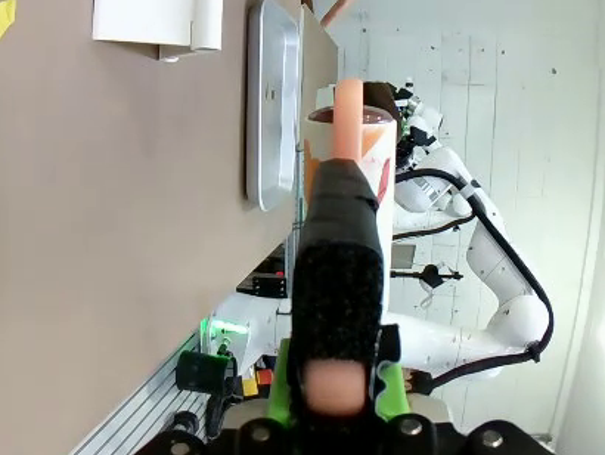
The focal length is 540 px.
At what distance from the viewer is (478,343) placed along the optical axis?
3.417 feet

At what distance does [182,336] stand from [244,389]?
662mm

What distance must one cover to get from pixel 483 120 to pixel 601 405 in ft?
7.365

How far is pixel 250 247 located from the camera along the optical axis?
0.909 m

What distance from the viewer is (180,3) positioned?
0.419m

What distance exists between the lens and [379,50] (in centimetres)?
384.6

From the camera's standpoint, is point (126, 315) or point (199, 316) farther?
point (199, 316)

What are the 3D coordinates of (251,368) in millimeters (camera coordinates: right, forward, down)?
(-118, 1221, 330)

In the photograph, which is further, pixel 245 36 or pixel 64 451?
pixel 245 36

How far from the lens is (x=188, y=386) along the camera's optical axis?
1.004 meters

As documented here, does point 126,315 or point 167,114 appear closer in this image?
point 126,315

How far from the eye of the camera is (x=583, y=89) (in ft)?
11.632

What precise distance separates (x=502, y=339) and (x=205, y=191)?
69.2 cm

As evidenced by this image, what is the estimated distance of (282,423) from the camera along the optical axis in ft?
0.356

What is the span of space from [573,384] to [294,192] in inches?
143.16

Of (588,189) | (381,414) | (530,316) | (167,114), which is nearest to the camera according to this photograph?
(381,414)

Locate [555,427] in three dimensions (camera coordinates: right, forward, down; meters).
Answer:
(2.149, 4.009, 1.729)

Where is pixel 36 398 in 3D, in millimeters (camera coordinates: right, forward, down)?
(-196, 351, 129)

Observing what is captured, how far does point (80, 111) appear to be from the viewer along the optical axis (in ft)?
1.283

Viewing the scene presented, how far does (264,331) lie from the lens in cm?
113.2

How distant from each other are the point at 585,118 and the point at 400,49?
150.6cm

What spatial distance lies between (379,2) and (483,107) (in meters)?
1.109

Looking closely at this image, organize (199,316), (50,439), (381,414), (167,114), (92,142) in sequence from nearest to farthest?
(381,414) → (50,439) → (92,142) → (167,114) → (199,316)
